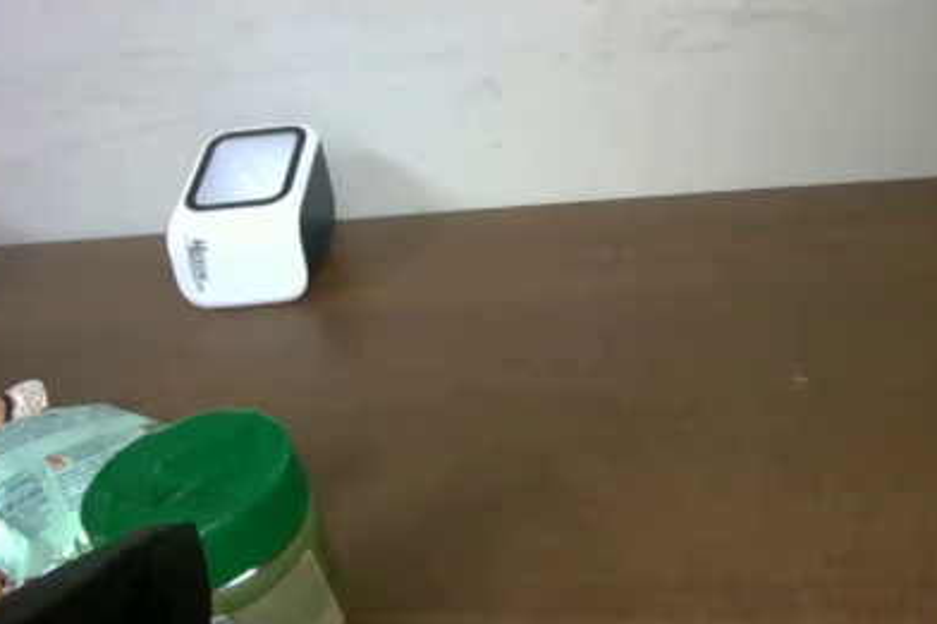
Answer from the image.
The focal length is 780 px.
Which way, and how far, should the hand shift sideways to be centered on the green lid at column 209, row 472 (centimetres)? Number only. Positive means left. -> 12.0
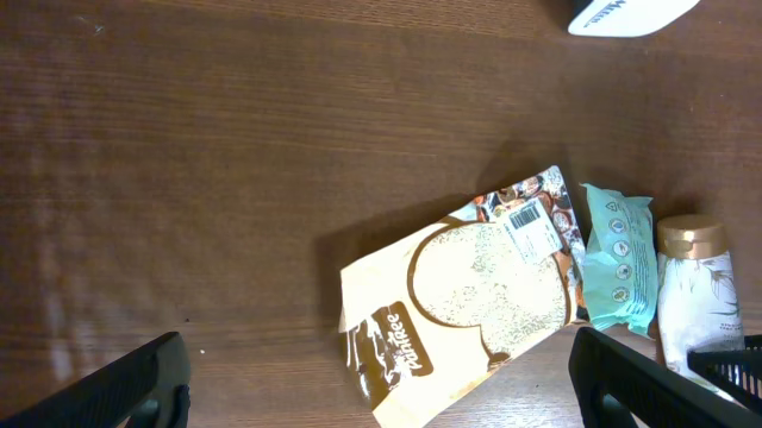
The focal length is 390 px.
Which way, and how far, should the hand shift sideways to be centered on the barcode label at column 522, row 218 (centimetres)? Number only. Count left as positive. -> -12.0
